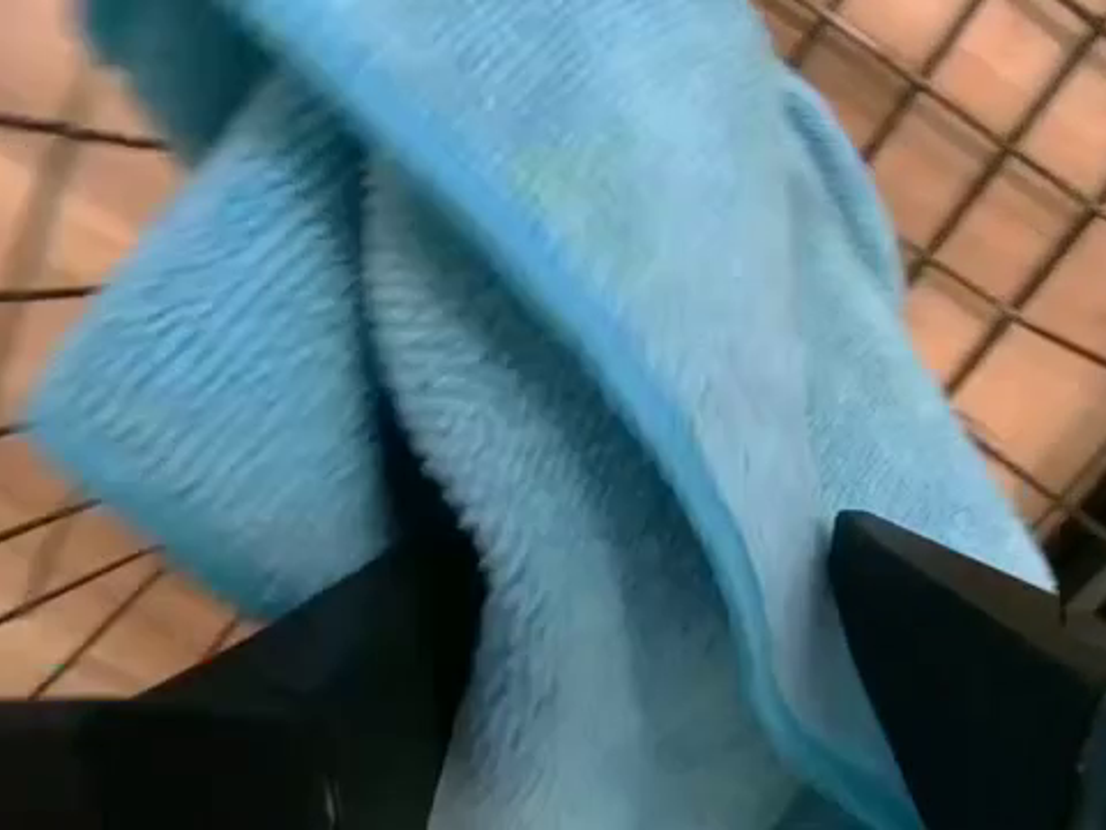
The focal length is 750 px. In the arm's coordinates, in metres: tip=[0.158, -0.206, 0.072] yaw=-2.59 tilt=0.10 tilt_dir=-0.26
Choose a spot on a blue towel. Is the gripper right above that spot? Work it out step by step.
Blue towel: at (521, 222)
Spot straight below the gripper: (667, 541)
Gap right in the image ≈ -0.017 m
Gap up in the image ≈ 0.045 m
Image right, in the arm's axes = (cos(yaw), sin(yaw)) = (cos(-2.59), sin(-2.59)) = (-0.852, -0.524)
Image up, in the arm's axes = (-sin(yaw), cos(yaw)) = (0.524, -0.852)
Move = gap right × image right + gap up × image up = -0.017 × (-0.852, -0.524) + 0.045 × (0.524, -0.852) = (0.038, -0.029) m
New position = tip + move = (0.158, -0.206) + (0.038, -0.029) = (0.196, -0.235) m
Length of the move = √(0.038² + (-0.029)²) = 0.048 m
Lined up (within 0.02 m)? 0.048 ≥ 0.02, so no
